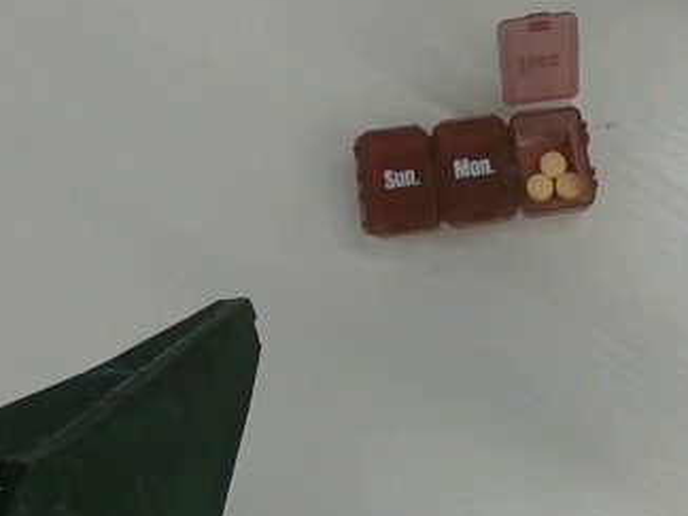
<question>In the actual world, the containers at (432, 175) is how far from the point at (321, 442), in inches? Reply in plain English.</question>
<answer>That's roughly 4.2 inches.</answer>
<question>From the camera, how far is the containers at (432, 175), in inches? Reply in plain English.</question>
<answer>Its depth is about 11.9 inches.</answer>
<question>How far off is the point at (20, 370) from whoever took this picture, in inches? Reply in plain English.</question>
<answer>13.6 inches, roughly.</answer>
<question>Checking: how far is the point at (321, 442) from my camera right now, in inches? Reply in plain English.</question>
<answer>It's about 12.5 inches away.</answer>
